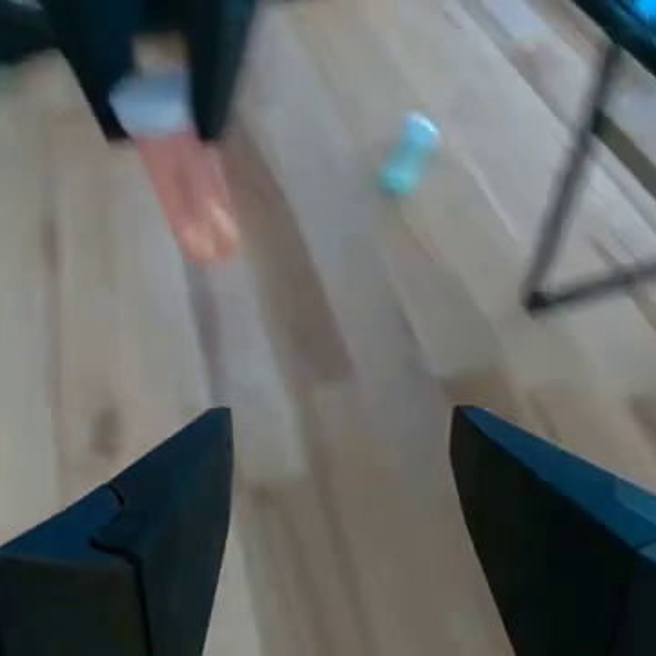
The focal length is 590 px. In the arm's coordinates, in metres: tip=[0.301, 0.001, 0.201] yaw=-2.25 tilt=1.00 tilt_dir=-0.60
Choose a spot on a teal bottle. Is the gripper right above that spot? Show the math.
Teal bottle: at (409, 152)
Spot straight below the gripper: (374, 630)
Error right in the image ≈ 0.049 m
Error up in the image ≈ 0.313 m
Image right, in the arm's axes = (cos(yaw), sin(yaw)) = (cos(-2.25), sin(-2.25)) = (-0.628, -0.778)
Image up, in the arm's axes = (-sin(yaw), cos(yaw)) = (0.778, -0.628)
Move = error right * image right + error up * image up = 0.049 * (-0.628, -0.778) + 0.313 * (0.778, -0.628) = (0.213, -0.235) m
Target = tip + move = (0.301, 0.001) + (0.213, -0.235) = (0.514, -0.234) m
Distance to move = sqrt(0.213^2 + (-0.235)^2) = 0.317 m
Lined up (within 0.02 m)? 0.317 >= 0.02, so no
